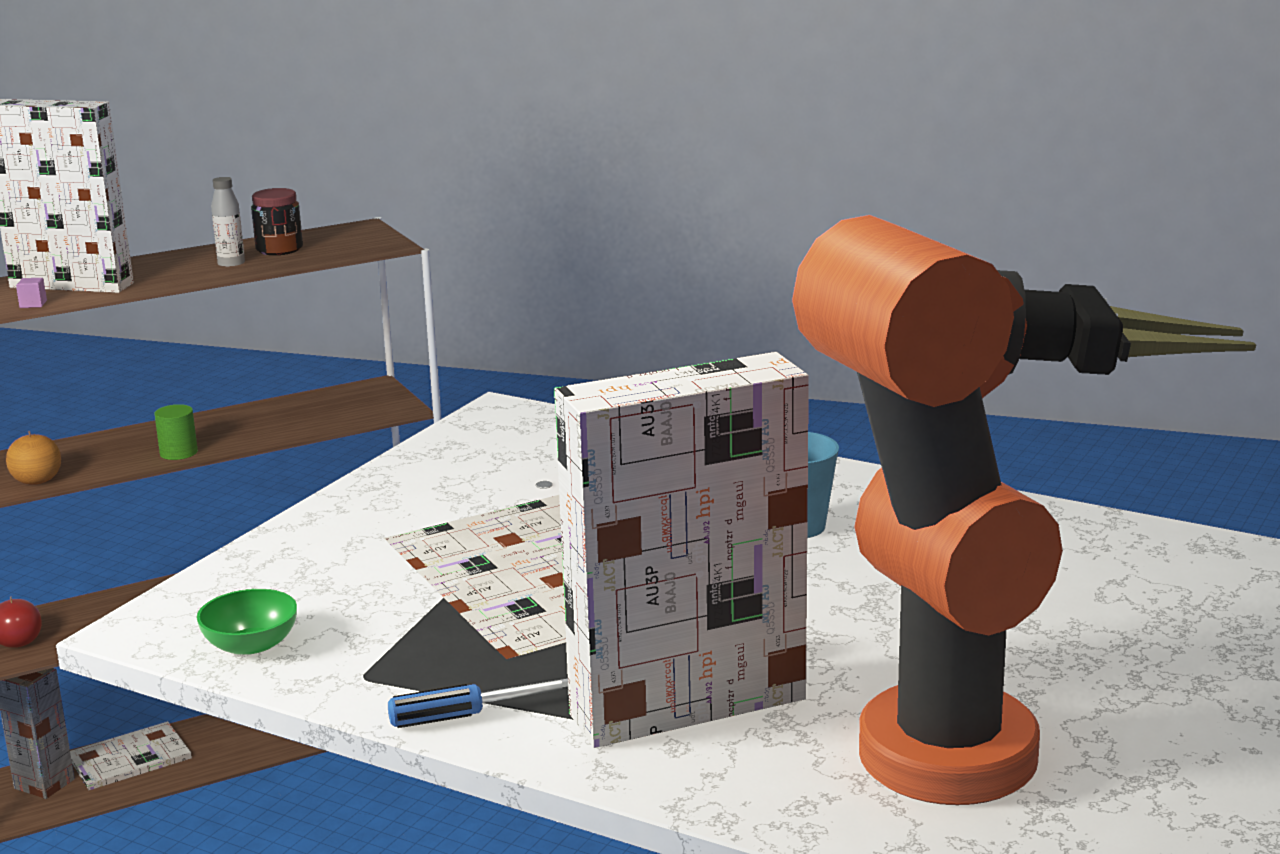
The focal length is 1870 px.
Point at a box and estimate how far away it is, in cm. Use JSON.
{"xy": [684, 544], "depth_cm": 150.0}
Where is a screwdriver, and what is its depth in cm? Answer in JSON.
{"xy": [455, 702], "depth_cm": 157.3}
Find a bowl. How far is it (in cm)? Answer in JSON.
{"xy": [247, 620], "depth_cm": 174.6}
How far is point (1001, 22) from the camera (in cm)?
432.0
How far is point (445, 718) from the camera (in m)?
1.58
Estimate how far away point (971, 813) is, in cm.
143.9
